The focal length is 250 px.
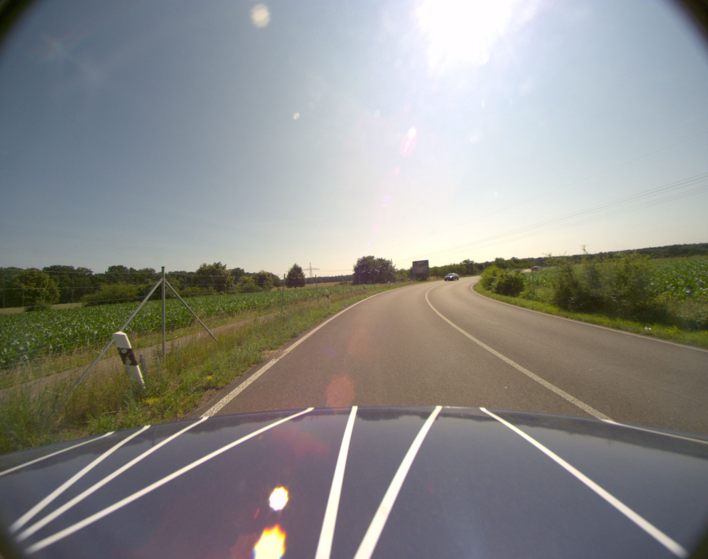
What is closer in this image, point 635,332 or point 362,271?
point 635,332

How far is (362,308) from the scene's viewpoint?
44.3 ft

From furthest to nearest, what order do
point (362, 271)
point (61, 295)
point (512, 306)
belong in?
point (362, 271) > point (61, 295) > point (512, 306)

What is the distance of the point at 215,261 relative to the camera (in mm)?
50843

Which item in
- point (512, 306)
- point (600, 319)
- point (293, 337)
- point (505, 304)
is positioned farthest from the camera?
point (505, 304)

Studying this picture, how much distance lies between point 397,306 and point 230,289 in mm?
45904

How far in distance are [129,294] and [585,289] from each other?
5397cm

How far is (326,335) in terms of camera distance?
7.43 metres

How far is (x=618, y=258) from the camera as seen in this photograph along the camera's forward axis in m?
8.38

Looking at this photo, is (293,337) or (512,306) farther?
(512,306)

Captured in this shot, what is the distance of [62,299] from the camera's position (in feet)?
151

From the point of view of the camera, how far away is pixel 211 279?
60.4 metres

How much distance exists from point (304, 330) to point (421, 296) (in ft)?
47.0

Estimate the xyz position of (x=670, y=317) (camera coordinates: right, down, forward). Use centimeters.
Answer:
(930, 104, 733)

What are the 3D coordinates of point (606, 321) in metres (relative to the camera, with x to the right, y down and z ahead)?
(8.51, 1.32, 8.43)

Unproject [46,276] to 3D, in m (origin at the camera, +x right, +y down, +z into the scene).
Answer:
(-54.44, -1.04, 43.75)

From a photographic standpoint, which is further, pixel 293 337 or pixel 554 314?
pixel 554 314

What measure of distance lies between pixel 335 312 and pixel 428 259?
41.7m

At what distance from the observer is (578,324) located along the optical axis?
340 inches

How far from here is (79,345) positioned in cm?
957

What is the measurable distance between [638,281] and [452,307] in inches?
259

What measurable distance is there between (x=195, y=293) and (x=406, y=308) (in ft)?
148

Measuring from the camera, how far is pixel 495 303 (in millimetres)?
14671
